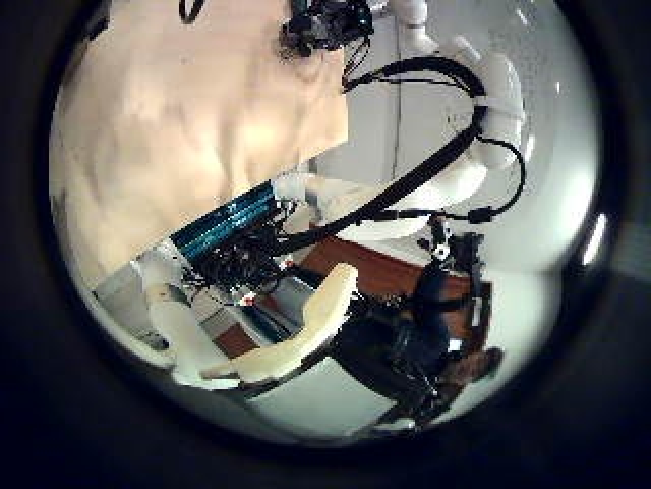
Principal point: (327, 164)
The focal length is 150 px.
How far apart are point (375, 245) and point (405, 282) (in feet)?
1.501

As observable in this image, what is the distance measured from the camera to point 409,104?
932 millimetres

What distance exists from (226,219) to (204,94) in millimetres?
311

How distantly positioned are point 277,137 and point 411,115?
935 mm

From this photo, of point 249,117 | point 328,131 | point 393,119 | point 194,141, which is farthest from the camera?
point 393,119

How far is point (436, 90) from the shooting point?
2.595ft

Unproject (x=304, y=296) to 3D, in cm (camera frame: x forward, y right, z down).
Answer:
(56.7, -10.9, 60.1)

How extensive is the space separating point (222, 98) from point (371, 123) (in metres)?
1.068

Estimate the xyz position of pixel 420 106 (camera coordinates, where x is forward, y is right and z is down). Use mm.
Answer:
(894, 615, -389)

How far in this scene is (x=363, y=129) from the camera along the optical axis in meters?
1.213

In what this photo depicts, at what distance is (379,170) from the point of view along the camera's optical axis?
4.099 feet

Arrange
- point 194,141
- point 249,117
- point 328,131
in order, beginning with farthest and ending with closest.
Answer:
point 328,131 > point 249,117 > point 194,141

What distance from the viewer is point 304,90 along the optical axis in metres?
0.451

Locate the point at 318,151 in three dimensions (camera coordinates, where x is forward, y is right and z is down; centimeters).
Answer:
(57.1, -3.5, -5.0)

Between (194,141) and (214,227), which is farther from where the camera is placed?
(214,227)

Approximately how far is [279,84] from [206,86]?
0.627 ft

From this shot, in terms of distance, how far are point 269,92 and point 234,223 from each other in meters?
0.365

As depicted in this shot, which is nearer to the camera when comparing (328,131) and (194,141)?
(194,141)

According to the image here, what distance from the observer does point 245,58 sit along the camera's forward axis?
274 millimetres

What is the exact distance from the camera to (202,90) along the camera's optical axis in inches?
8.76

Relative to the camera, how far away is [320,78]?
501 mm

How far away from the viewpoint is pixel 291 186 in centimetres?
44.2

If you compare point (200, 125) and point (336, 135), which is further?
point (336, 135)
